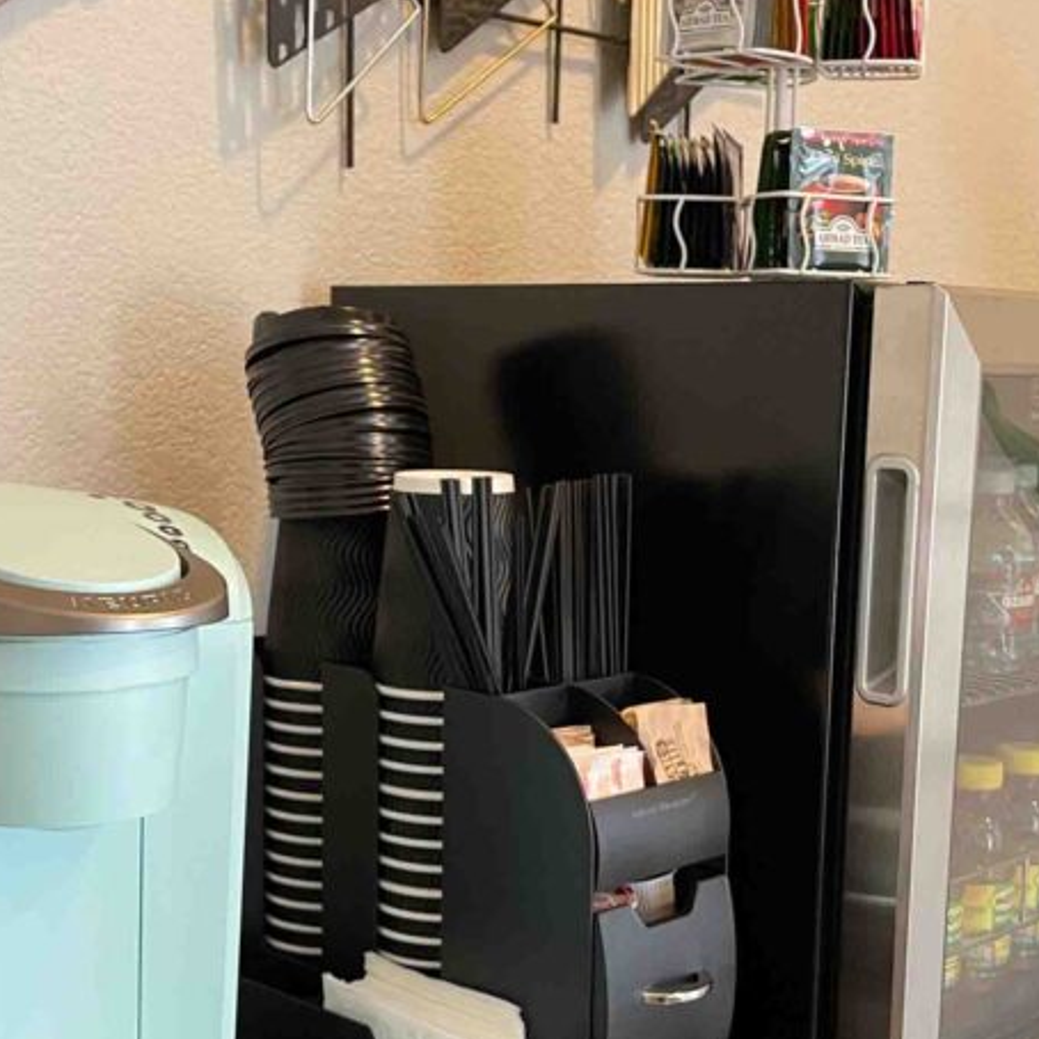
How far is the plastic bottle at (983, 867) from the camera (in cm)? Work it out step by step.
Edge pixels: (984, 754), (983, 980)
True size ≈ 17.3 cm
Apparent size = sqrt((984 - 983)^2 + (980 - 754)^2) = 226 px
Focal length ≈ 1850 px
Depth = focal length * true size / apparent size = 1850 * 17.3 / 226 = 141.6 cm
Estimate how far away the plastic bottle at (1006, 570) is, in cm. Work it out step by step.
Edge pixels: (1009, 463), (997, 680)
True size ≈ 16.2 cm
Apparent size = sqrt((1009 - 997)^2 + (680 - 463)^2) = 217 px
Depth = focal length * true size / apparent size = 1850 * 16.2 / 217 = 138.1 cm
